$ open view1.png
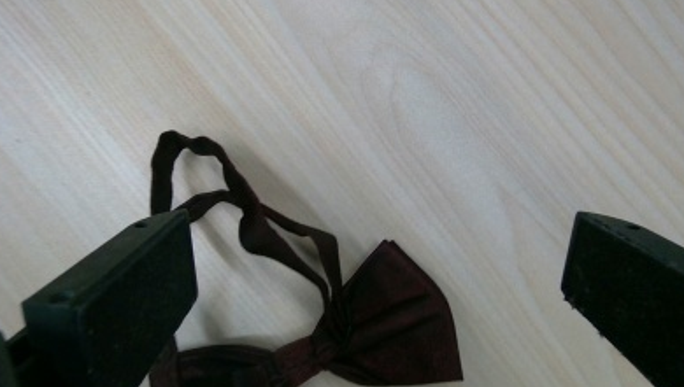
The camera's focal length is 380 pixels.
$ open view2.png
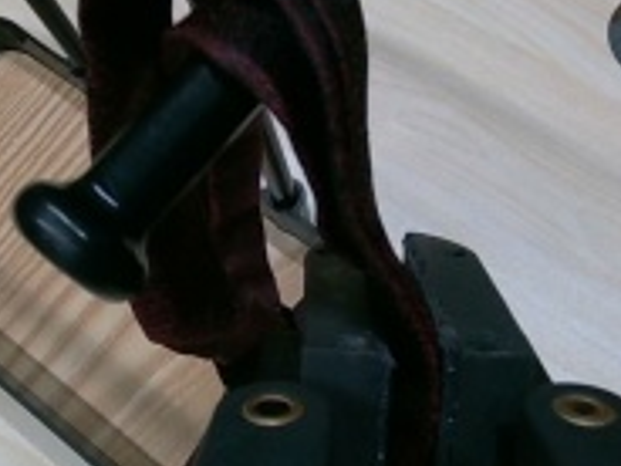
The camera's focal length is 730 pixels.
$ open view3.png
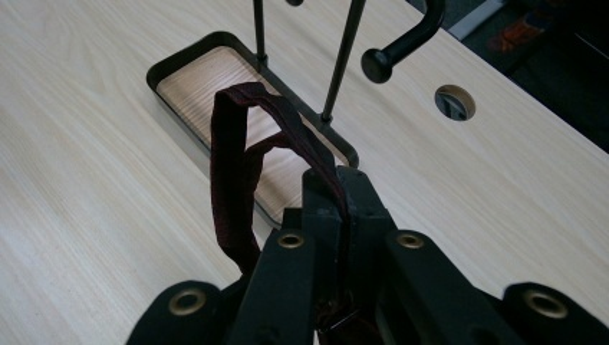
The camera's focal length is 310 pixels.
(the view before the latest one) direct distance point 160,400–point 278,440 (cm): 17.9
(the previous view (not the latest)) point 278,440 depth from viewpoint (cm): 6.8
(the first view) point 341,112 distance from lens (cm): 16.8
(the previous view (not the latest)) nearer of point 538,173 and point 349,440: point 349,440
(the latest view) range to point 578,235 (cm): 30.9
